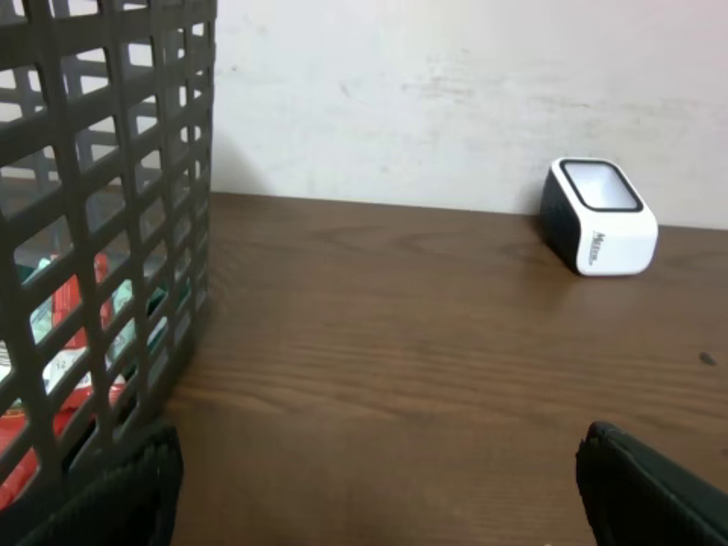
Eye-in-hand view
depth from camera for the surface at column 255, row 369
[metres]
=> It's about 0.351 metres away.
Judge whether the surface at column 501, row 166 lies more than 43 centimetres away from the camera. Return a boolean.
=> True
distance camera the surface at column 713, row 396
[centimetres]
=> Looks like 35.6 centimetres.
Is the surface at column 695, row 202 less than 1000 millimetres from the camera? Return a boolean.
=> True
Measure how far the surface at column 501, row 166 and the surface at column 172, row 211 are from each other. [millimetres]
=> approx 441 millimetres
